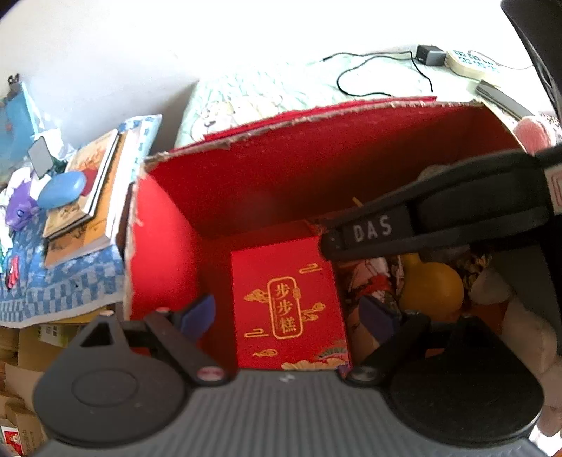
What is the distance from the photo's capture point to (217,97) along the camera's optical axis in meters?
0.427

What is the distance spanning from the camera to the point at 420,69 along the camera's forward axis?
16.19 inches

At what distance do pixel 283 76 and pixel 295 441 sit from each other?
0.523 metres

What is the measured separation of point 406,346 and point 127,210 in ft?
1.317

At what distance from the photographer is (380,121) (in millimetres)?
177

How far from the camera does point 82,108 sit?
1.227 feet

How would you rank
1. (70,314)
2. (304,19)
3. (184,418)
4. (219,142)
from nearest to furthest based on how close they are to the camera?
(184,418) → (219,142) → (70,314) → (304,19)

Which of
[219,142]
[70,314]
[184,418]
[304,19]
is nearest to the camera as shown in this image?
[184,418]

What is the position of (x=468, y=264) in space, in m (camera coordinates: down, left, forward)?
(0.026, -0.160, 0.191)

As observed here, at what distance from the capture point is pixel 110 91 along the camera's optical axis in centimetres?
38.2

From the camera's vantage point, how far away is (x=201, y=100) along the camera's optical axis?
433mm

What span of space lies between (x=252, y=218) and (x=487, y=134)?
238mm

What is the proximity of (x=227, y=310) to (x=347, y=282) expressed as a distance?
111 mm

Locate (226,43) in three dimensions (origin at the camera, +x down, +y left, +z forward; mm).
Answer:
(-372, 122, 399)

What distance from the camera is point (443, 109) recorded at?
0.170m

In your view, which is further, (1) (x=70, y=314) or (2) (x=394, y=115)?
(1) (x=70, y=314)

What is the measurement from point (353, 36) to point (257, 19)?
21.0 cm

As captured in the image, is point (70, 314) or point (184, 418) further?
point (70, 314)

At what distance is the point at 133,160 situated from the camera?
379 millimetres

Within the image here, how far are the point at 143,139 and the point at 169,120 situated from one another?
0.122 meters

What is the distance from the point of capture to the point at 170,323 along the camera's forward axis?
0.277ft

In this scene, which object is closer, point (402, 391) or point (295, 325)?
point (402, 391)

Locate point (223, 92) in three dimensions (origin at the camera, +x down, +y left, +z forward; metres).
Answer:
(-0.269, 0.123, 0.433)
